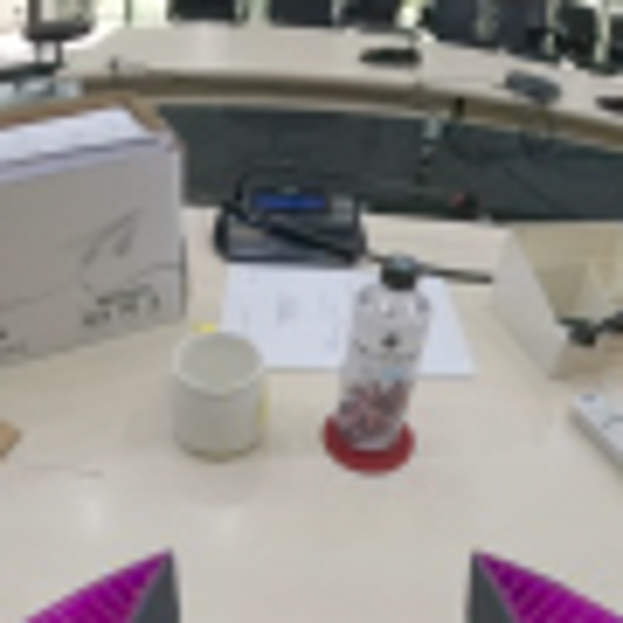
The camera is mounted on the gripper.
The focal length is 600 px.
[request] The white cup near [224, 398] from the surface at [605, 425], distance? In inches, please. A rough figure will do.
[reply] 16
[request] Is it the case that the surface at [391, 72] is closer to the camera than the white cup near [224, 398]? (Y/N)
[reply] N
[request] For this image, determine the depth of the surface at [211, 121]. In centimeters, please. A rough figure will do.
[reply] 202
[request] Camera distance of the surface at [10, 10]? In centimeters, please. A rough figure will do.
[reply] 427
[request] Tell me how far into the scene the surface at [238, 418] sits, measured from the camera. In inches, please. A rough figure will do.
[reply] 21
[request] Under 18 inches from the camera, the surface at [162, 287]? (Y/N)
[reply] N
